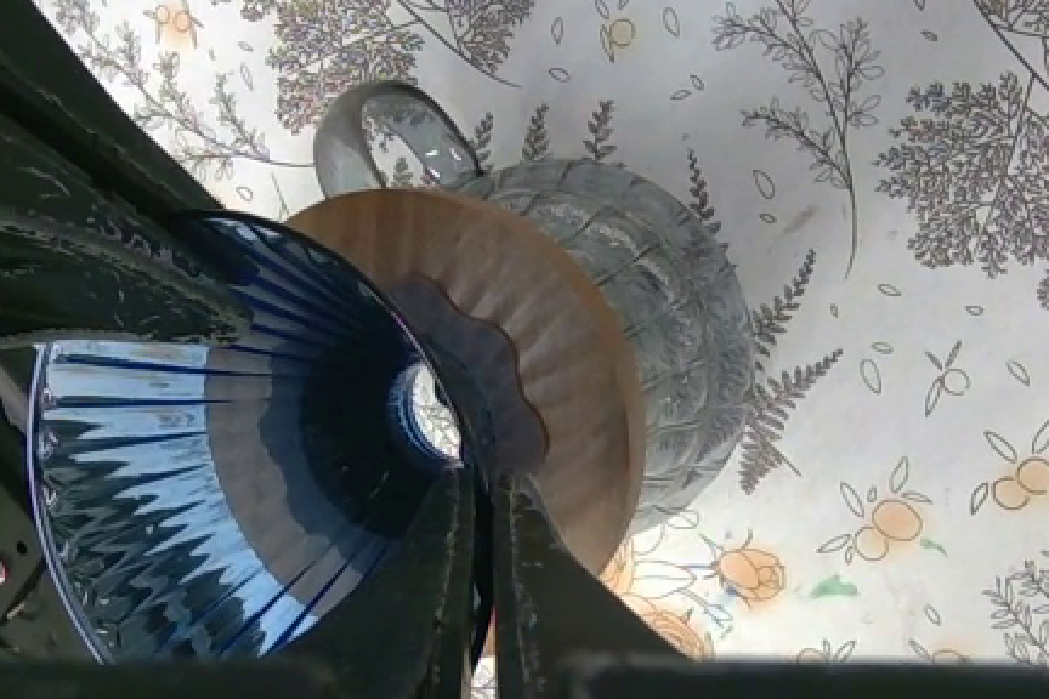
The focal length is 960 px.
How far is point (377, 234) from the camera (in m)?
0.187
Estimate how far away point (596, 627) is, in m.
0.084
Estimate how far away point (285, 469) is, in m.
0.197
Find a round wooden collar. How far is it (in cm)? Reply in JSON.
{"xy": [421, 241], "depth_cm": 18.4}
